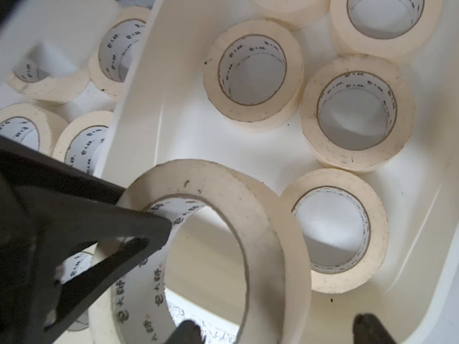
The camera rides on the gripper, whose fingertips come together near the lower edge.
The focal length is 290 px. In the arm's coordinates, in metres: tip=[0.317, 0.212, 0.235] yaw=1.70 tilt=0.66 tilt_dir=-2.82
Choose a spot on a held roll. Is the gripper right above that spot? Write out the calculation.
Held roll: at (269, 241)
Going straight down, the gripper lands at: (279, 319)
Gap right in the image ≈ -0.004 m
Gap up in the image ≈ 0.029 m
Image right, in the arm's axes = (cos(yaw), sin(yaw)) = (cos(1.70), sin(1.70)) = (-0.129, 0.992)
Image up, in the arm's axes = (-sin(yaw), cos(yaw)) = (-0.992, -0.129)
Move = gap right · image right + gap up · image up = -0.004 · (-0.129, 0.992) + 0.029 · (-0.992, -0.129) = (-0.028, -0.008) m
New position = tip + move = (0.317, 0.212) + (-0.028, -0.008) = (0.289, 0.204) m
Length of the move = √((-0.028)² + (-0.008)²) = 0.029 m
Lined up (within 0.02 m)? 0.029 ≥ 0.02, so no
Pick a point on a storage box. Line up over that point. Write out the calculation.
Storage box: at (447, 233)
Going straight down, the gripper lands at: (279, 319)
Gap right in the image ≈ 0.120 m
Gap up in the image ≈ 0.033 m
Image right, in the arm's axes = (cos(yaw), sin(yaw)) = (cos(1.70), sin(1.70)) = (-0.129, 0.992)
Image up, in the arm's axes = (-sin(yaw), cos(yaw)) = (-0.992, -0.129)
Move = gap right · image right + gap up · image up = 0.120 · (-0.129, 0.992) + 0.033 · (-0.992, -0.129) = (-0.048, 0.115) m
New position = tip + move = (0.317, 0.212) + (-0.048, 0.115) = (0.269, 0.327) m
Length of the move = √((-0.048)² + 0.115²) = 0.125 m
Lined up before the move (within 0.02 m)? 0.125 ≥ 0.02, so no
